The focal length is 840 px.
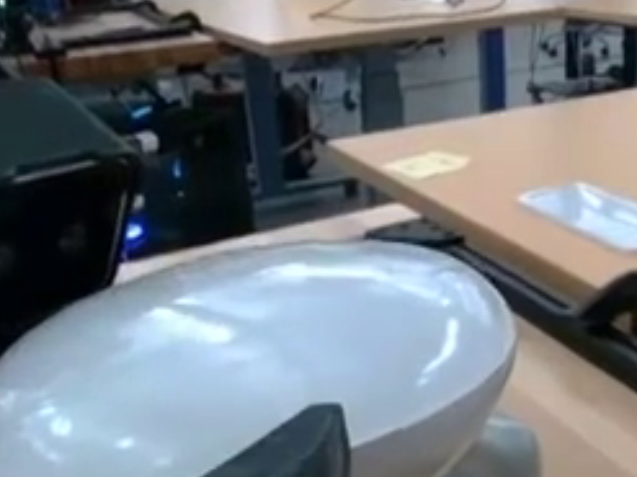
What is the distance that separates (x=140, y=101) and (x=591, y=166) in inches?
60.36

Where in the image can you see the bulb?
[251,406]

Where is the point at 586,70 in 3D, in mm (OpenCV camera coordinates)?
(1208, -752, 3722)

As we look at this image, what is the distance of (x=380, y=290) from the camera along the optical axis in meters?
0.17

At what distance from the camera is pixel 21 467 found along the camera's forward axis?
136mm

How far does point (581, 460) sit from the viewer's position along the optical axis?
40.4cm

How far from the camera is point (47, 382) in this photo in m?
0.15

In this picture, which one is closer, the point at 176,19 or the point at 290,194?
the point at 176,19

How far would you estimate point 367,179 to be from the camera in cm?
97.8

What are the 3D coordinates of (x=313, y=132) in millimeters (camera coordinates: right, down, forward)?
(-6, -361, 2996)

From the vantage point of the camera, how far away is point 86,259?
196 millimetres

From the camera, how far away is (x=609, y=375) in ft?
1.55

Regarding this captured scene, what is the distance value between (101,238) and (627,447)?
1.029ft

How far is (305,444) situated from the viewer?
91 millimetres

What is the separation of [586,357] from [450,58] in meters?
3.18

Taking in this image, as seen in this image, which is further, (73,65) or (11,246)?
(73,65)

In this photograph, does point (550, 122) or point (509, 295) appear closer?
point (509, 295)

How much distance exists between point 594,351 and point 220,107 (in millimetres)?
1994
